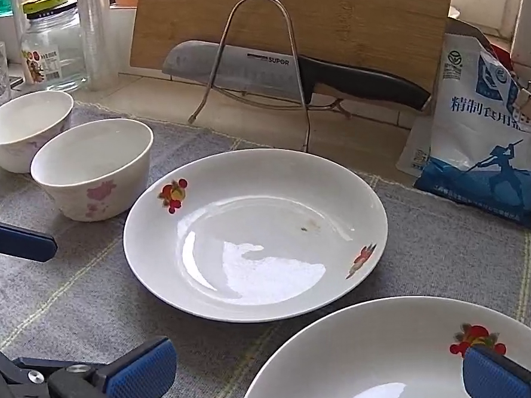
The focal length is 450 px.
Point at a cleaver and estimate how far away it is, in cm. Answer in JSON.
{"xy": [257, 71], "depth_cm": 42.5}
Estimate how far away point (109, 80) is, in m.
0.564
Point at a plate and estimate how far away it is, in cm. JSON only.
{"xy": [251, 233], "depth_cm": 33.1}
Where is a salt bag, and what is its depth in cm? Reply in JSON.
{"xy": [490, 153], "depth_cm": 35.1}
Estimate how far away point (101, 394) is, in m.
0.079
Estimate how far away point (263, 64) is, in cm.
41.8
